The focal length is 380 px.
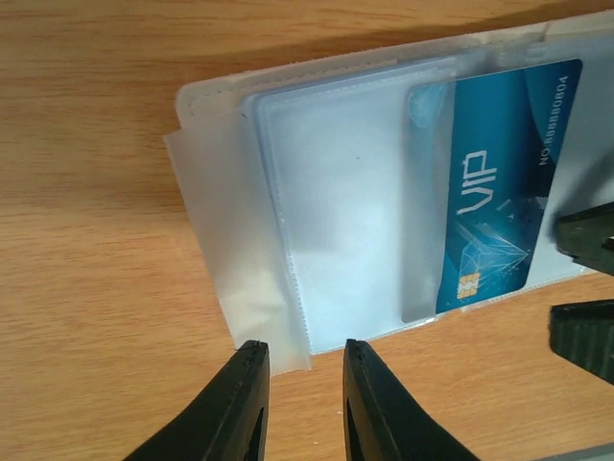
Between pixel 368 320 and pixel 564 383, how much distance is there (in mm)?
160

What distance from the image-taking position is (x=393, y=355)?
6.61 inches

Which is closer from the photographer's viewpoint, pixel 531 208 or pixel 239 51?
pixel 239 51

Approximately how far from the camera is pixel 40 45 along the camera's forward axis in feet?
0.277

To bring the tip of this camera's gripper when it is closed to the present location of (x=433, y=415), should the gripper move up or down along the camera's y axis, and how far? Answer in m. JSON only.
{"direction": "down", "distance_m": 0.068}

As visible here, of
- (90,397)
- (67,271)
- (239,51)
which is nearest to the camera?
(239,51)

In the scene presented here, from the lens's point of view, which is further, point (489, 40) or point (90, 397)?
point (90, 397)

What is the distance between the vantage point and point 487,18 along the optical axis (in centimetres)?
10.2

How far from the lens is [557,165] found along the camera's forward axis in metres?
0.122

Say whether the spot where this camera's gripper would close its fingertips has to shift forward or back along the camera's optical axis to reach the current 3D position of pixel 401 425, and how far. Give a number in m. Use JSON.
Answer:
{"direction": "back", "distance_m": 0.039}

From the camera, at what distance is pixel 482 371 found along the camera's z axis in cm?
19.0

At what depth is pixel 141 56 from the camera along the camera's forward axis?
9.0cm

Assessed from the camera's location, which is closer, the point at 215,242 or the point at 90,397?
the point at 215,242

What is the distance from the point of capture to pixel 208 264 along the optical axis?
122 millimetres

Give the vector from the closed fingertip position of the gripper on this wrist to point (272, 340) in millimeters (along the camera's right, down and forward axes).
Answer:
(-12, 7, 41)

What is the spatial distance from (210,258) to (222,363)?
0.051m

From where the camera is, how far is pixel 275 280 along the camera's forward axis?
12.1 centimetres

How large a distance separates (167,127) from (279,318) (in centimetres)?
7.1

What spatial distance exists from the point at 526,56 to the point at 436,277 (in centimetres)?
7.3

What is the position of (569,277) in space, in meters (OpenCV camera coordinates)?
(0.113, 0.021, 0.159)

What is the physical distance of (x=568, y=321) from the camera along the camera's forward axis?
0.102 m

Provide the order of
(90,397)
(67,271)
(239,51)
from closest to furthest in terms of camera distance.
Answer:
(239,51), (67,271), (90,397)

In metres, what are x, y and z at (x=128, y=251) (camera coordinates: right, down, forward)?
(-0.054, 0.007, 0.115)

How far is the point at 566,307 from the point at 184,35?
0.123 meters

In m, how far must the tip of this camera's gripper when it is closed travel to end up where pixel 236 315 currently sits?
0.044

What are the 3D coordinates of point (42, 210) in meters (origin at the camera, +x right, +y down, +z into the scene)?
(-0.072, -0.005, 0.103)

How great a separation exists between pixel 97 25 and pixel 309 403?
0.163 metres
